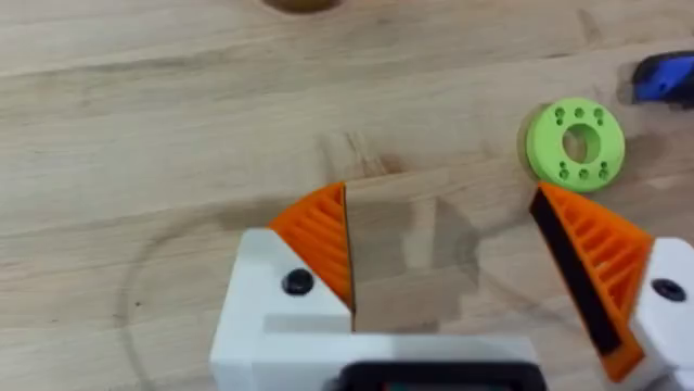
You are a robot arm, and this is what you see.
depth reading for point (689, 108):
36.9 cm
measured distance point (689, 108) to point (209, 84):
43.5 cm
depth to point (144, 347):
35.8 cm
